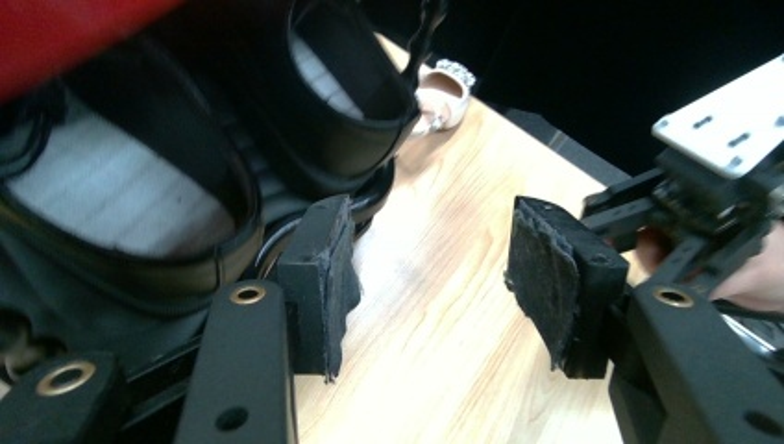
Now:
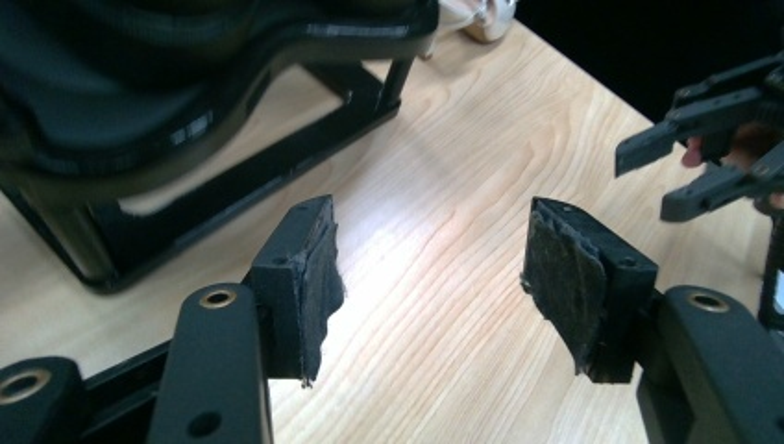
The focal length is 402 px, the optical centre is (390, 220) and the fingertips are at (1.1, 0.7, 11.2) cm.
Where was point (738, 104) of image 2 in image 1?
[635, 214]
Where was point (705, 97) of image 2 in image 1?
[608, 206]
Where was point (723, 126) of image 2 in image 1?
[628, 230]
